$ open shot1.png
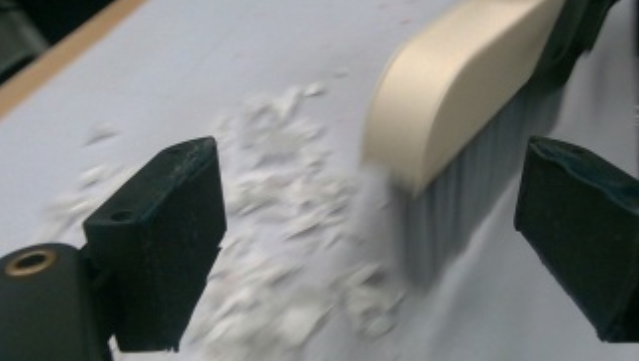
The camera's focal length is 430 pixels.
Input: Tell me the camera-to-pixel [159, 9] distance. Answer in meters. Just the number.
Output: 0.505
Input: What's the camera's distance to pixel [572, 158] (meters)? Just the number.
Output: 0.091
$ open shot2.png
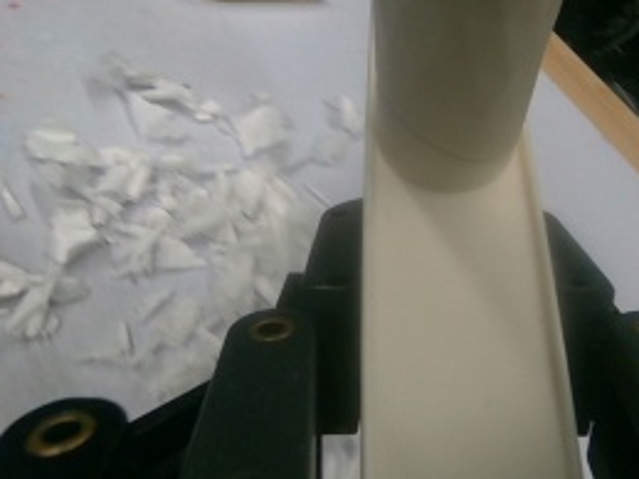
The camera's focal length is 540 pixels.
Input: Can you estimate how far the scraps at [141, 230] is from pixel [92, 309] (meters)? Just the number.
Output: 0.039
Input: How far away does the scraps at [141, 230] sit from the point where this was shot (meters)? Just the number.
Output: 0.236
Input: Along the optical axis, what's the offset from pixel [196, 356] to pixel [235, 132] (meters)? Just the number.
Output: 0.073
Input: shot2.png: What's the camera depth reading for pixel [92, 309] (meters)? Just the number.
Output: 0.214
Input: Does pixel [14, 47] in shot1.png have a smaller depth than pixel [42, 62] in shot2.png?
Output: No
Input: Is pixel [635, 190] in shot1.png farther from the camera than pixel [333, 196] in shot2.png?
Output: No
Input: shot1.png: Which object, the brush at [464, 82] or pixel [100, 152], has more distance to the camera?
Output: pixel [100, 152]
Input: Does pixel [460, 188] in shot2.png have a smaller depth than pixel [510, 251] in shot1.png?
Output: Yes
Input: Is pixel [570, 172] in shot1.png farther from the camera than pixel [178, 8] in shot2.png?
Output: No
